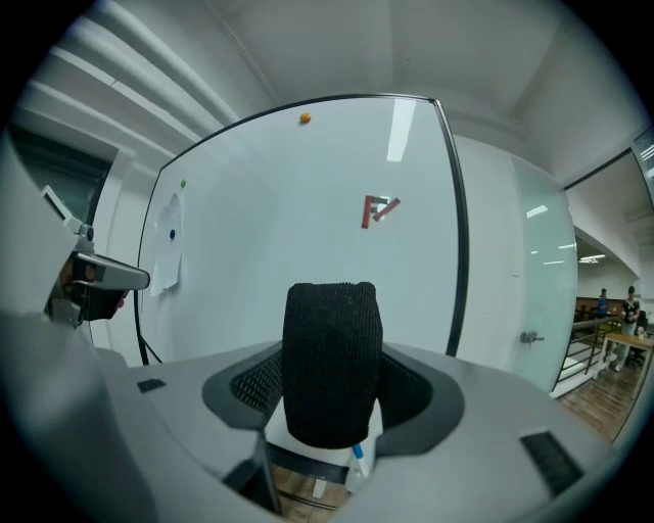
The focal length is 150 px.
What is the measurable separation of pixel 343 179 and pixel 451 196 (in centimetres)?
18.7

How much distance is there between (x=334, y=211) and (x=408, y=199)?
4.84 inches

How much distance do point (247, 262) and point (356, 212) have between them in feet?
0.731

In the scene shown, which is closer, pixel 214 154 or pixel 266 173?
pixel 266 173

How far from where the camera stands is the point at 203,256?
320 mm

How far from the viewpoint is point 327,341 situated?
3.08 inches

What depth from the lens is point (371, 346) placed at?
0.077m

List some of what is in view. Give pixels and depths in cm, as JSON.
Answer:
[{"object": "eraser", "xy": [332, 361], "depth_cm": 7.5}]

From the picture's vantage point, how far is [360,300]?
8.8cm

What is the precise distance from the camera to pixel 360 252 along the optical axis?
23.5 cm

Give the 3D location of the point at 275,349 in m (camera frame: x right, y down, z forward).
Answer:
(-0.036, 0.058, 0.093)

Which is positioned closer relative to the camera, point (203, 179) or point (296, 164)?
point (296, 164)

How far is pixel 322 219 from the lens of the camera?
10.01 inches

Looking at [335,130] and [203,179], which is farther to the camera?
[203,179]

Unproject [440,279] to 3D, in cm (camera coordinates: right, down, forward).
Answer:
(16.8, 2.4, 20.3)

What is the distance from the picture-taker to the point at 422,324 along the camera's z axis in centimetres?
20.4

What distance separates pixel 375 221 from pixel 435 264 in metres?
0.114

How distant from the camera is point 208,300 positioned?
11.99 inches
